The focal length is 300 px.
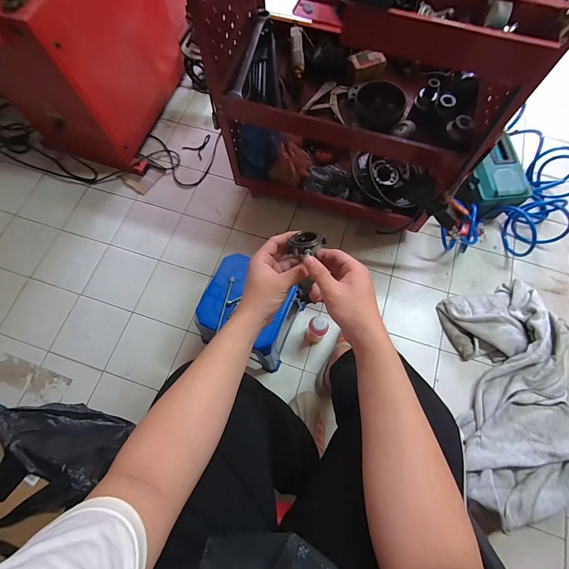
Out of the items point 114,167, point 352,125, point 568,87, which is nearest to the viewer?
point 352,125

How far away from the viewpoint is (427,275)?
1081 millimetres

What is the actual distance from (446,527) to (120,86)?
5.473ft

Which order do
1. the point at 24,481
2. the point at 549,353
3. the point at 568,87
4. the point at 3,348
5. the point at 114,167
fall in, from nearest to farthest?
the point at 24,481 < the point at 549,353 < the point at 3,348 < the point at 114,167 < the point at 568,87

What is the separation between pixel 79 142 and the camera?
117.8cm

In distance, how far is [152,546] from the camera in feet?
1.016

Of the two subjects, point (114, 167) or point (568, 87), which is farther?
point (568, 87)

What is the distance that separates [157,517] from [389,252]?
1010mm

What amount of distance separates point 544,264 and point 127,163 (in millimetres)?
1648

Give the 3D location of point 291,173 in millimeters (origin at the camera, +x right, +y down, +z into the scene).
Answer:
(26, -390, 1056)

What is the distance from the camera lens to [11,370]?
0.986m

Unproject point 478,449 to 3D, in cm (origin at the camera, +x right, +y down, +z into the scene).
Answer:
(55.5, 47.4, 85.9)

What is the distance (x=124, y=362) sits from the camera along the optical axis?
968mm

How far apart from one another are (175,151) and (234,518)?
129.9cm

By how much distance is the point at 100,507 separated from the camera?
274 millimetres

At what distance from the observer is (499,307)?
3.140 feet

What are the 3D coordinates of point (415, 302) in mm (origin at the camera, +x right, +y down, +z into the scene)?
(453, 64, 1039)

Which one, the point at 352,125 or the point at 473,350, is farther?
the point at 473,350

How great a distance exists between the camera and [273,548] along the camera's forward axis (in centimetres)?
31.9

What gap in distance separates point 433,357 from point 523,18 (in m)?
0.842

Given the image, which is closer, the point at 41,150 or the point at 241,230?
the point at 241,230

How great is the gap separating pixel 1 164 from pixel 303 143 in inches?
51.56

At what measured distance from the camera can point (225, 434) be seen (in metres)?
0.419
